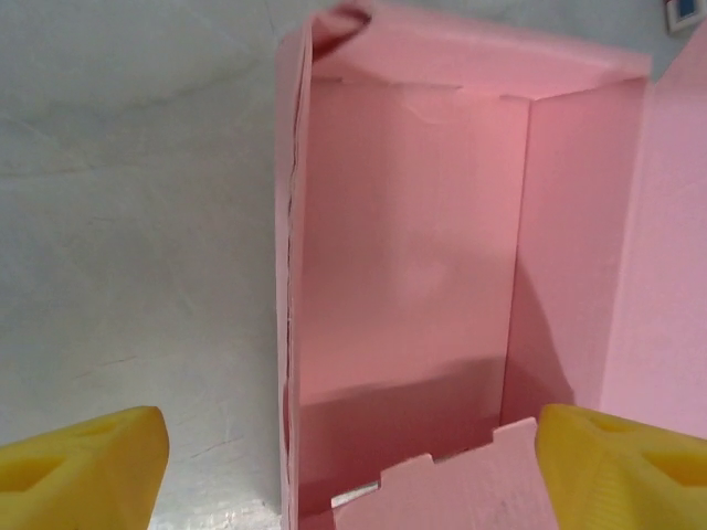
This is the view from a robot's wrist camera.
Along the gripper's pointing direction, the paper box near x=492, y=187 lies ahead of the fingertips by 88 mm.
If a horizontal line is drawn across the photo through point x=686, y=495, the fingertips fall above it.
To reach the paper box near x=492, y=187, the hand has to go right.
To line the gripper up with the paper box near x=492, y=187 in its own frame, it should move 53 mm right and 29 mm up.
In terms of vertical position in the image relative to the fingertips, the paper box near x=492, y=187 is further up.
